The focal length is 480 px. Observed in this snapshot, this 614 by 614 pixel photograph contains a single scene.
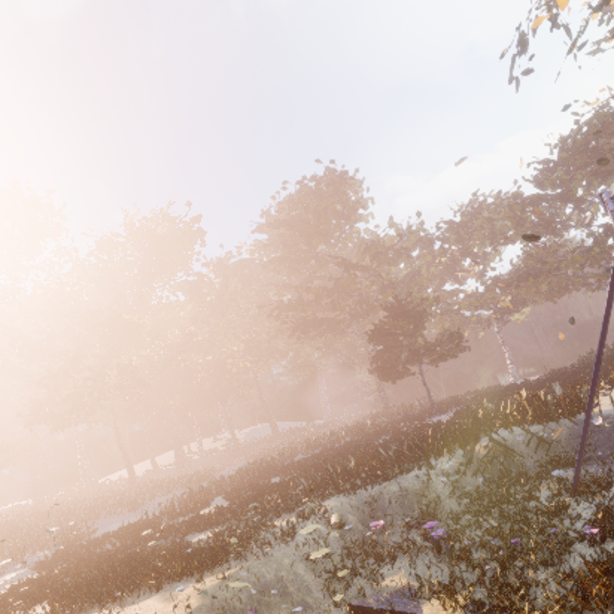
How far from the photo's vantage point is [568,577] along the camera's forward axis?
8.26 m

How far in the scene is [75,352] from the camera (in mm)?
50757

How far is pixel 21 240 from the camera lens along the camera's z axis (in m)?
55.5

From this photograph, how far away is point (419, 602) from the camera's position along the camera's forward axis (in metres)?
8.60

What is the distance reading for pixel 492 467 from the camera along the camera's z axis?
16584 mm

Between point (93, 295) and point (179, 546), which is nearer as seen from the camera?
point (179, 546)

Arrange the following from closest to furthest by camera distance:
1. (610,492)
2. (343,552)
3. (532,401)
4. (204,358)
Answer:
1. (610,492)
2. (343,552)
3. (532,401)
4. (204,358)

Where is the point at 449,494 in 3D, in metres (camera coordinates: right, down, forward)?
(3.96, 5.41, 13.89)

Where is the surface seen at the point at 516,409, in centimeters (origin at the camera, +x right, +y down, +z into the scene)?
(879, 453, 2165)

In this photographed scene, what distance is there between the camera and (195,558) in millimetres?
11597

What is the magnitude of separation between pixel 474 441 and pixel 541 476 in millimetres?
3180

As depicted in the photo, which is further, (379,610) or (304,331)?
(304,331)

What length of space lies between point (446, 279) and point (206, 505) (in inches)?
1649

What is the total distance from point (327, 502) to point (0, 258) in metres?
60.6

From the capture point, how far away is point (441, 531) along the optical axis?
10.4 m

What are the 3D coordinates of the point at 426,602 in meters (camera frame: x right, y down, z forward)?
(2.16, 5.48, 8.72)

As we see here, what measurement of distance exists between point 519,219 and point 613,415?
113 ft

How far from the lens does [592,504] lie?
37.6 feet

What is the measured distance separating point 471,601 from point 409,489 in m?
7.24

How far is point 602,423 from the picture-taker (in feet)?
51.5

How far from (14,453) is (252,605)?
184 feet

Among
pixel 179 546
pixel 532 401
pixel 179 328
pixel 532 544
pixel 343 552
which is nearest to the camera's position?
pixel 532 544

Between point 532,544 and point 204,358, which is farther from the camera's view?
point 204,358
